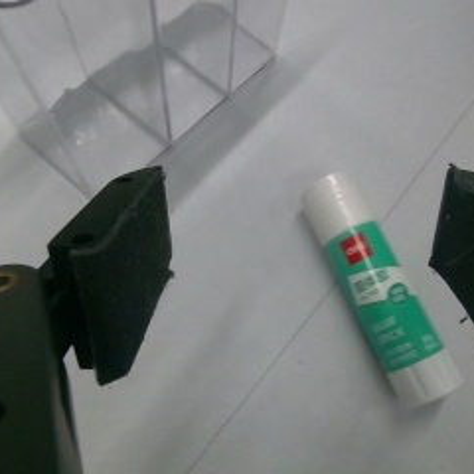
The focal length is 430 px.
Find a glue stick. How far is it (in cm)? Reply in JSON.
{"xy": [415, 360], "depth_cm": 15.9}
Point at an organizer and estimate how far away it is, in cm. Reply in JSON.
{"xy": [107, 74], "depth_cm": 14.1}
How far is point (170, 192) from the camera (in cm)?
19.8
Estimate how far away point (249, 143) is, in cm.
21.3
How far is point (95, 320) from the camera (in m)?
0.078
